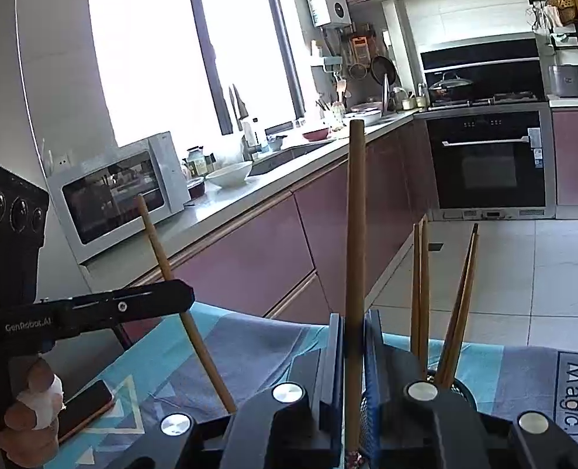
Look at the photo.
1. Could you work out the distance between the oven at column 491, row 164 and the point at column 145, row 104 (cm)? Answer in a sentence.
It's about 196 cm.
2. Please tell me the depth of the oven at column 491, row 164 as seen from the camera. Answer in cm. Tell me briefly.
Somewhere near 193 cm.
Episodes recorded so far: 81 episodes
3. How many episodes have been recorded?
81 episodes
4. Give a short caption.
Gripper holding a stick in a kitchen
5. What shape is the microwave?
Rectangular box
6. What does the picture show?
A black gripper holds an upright wooden stick over a patterned cloth, with a mesh cup of more sticks nearby and a kitchen behind.
7. Estimate the distance from the camera to the point at column 417, row 129. Answer in cm. Answer in a sentence.
I'd say 212 cm.
